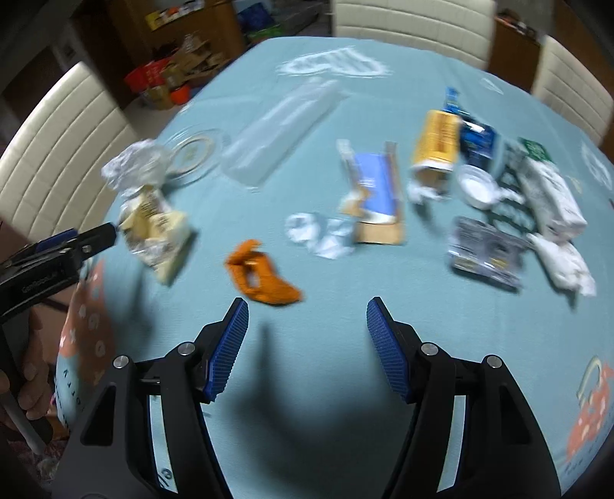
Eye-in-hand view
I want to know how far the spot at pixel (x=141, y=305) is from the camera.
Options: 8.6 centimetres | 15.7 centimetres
15.7 centimetres
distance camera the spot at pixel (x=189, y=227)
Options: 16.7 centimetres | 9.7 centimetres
16.7 centimetres
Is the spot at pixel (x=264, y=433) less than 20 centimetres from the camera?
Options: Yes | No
Yes
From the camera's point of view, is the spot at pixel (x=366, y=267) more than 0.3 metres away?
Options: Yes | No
No
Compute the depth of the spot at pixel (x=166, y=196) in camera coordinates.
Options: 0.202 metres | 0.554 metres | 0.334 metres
0.202 metres
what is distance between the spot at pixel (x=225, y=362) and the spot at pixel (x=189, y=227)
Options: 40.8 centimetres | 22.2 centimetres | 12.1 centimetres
12.1 centimetres
